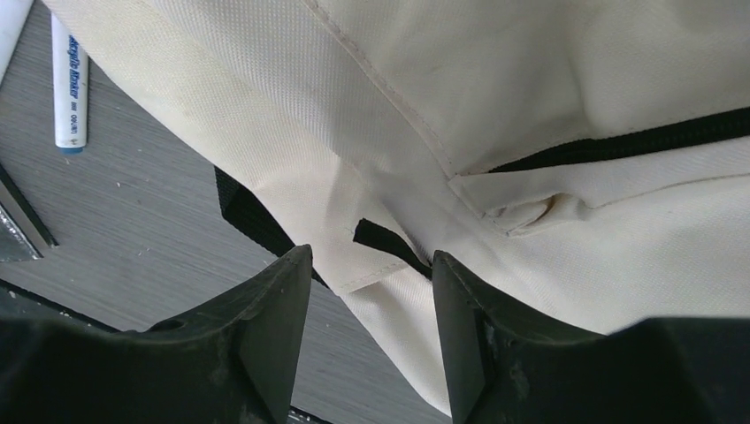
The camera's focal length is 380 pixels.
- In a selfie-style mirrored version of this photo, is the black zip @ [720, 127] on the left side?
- yes
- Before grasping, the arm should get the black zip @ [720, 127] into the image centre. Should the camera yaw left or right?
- right
